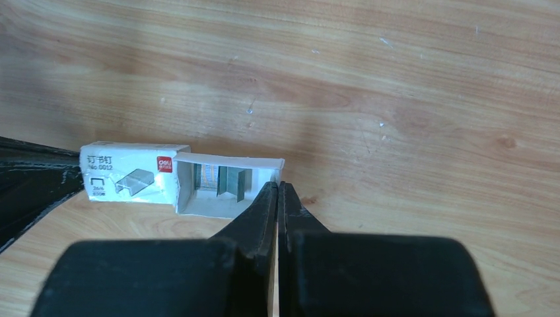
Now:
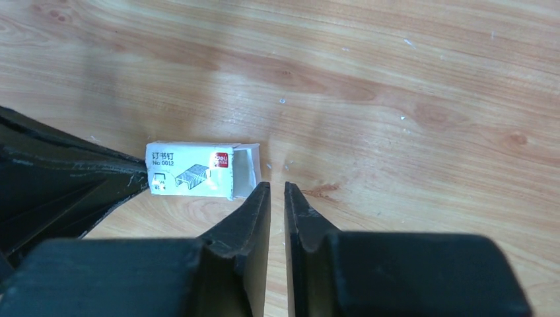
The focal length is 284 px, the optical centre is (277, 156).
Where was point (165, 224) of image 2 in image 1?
hidden
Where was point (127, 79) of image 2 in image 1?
[77, 93]
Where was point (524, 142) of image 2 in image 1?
[513, 145]
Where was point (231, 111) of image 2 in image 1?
[194, 125]
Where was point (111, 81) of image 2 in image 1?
[59, 96]
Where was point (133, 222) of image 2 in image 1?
hidden
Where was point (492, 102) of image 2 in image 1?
[477, 103]
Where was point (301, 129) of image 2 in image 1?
[272, 141]
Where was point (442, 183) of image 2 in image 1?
[426, 192]
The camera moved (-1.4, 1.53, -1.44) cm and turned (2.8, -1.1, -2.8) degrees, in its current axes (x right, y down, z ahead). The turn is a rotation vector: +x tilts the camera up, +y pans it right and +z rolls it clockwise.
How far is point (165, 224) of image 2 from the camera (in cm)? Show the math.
Same point in image 1: hidden, so can't triangulate
Depth ~ 19.3 cm
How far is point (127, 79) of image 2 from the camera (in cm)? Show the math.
Same point in image 1: (77, 93)
Lens distortion: small
With the camera's turn undone = (77, 93) rotated by (-2.8, 1.1, 2.8) degrees = (90, 99)
Parallax in x = 90 - 127 = -37 px
Pixels from centre = 90 - 277 = -187 px
Depth = (focal length * move right - pixels from centre * move ahead) / parallax = (284 * (-1.4) - (-187) * (-1.44)) / (-37) = (-397.6 - 269.28) / (-37) = -666.88 / (-37) = 18.0 cm
